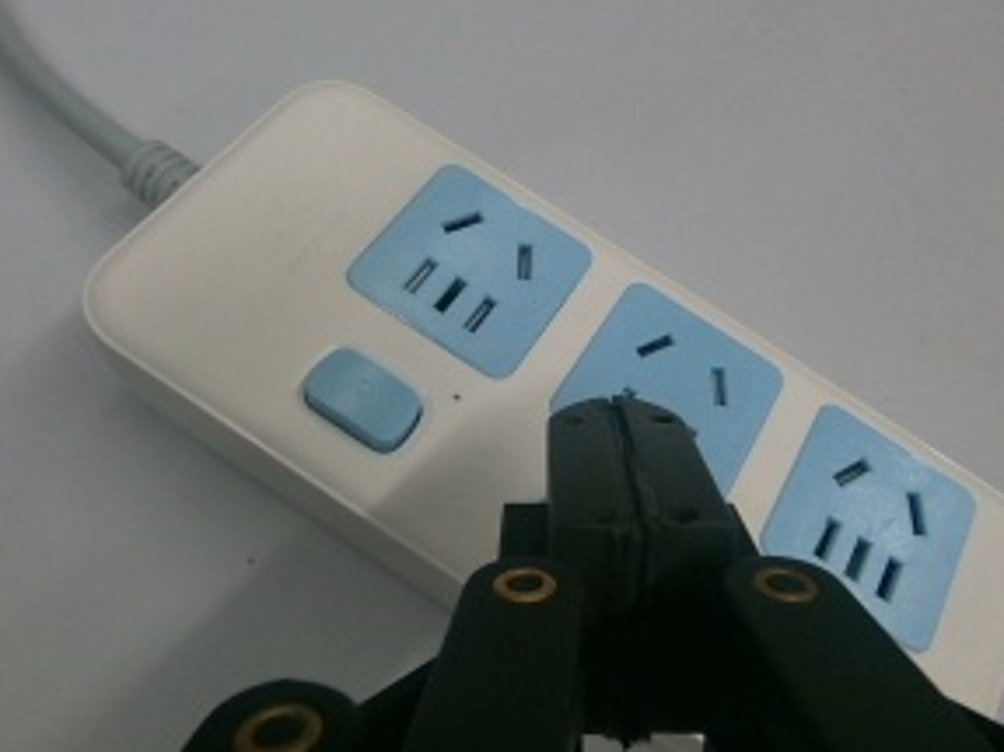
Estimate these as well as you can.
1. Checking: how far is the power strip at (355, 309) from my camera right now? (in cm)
Approx. 13 cm
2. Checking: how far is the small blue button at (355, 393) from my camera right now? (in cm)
Approx. 12 cm
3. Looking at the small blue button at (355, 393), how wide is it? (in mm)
Approx. 12 mm
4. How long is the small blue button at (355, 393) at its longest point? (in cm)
Approx. 2 cm
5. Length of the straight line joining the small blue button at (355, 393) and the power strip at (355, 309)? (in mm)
Approx. 16 mm
